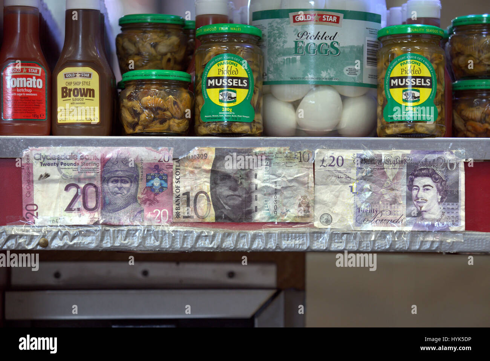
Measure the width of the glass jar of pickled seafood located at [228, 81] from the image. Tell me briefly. Close to 67 millimetres.
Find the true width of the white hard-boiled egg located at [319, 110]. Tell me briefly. 44 millimetres, roughly.
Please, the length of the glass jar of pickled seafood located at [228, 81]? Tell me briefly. Maybe 113 millimetres.
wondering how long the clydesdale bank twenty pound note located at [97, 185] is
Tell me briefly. around 151 millimetres
